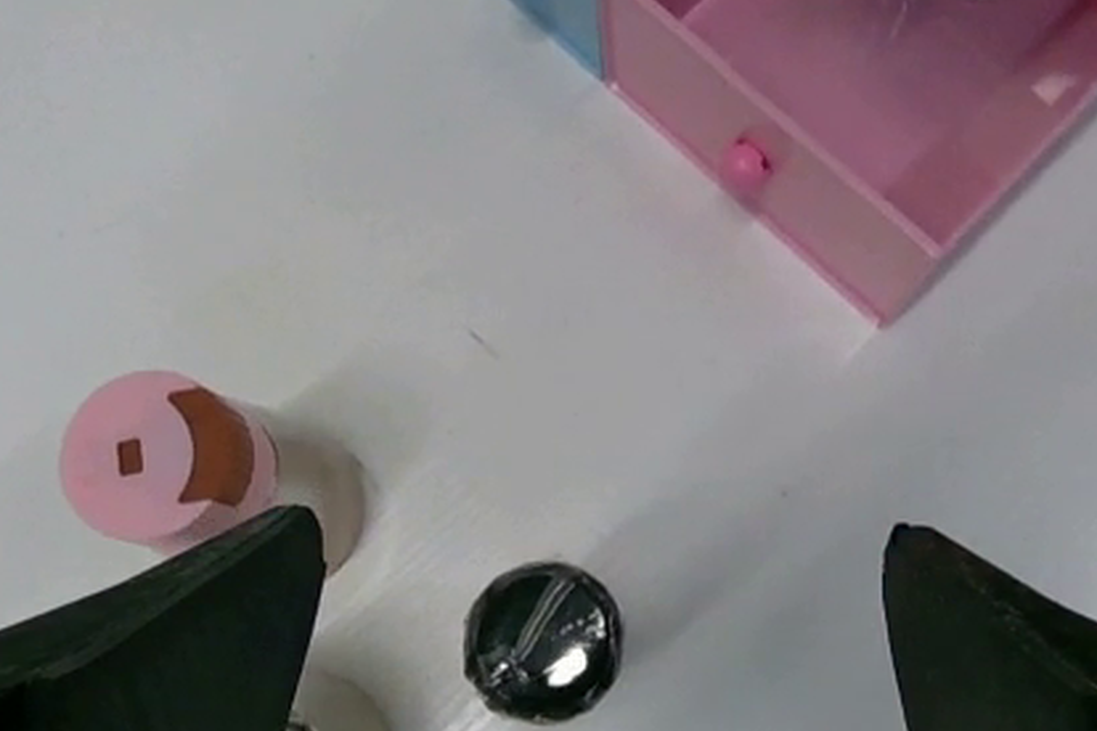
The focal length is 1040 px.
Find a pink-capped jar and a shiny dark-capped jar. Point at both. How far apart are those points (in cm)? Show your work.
Pink-capped jar: pixel (165, 456), depth ≈ 27.2 cm
Shiny dark-capped jar: pixel (547, 642), depth ≈ 26.3 cm
Gap in the image plane ≈ 11.1 cm
Depth gap = 27.2 - 26.3 = 0.9 cm
Distance = √(gap in the image plane² + depth gap²) = √(11.1² + 0.9²) = 11.1 cm
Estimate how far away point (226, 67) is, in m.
0.414
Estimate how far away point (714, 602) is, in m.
0.369
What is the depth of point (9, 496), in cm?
37.5
